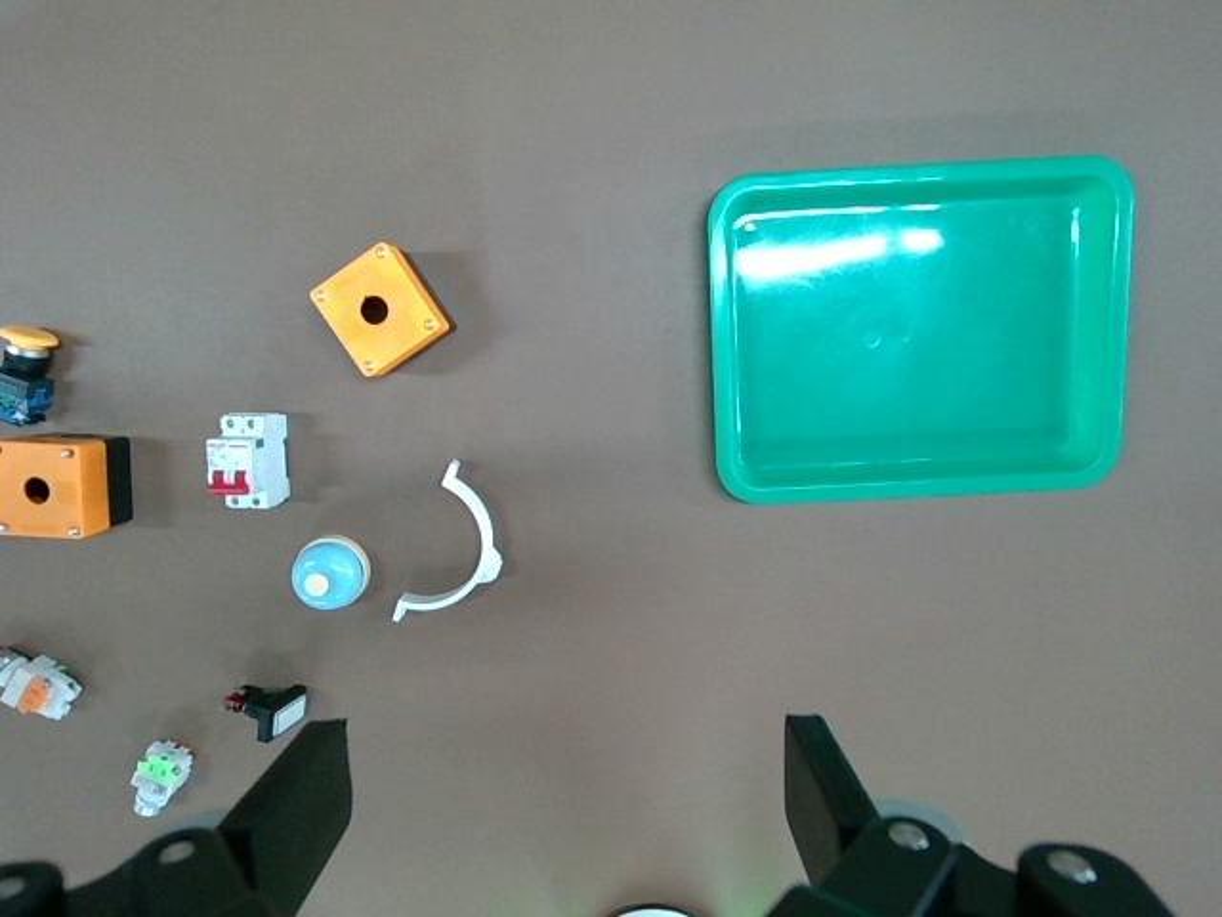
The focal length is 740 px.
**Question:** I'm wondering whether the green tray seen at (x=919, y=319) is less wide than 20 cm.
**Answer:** no

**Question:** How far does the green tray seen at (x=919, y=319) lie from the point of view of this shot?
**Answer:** around 614 mm

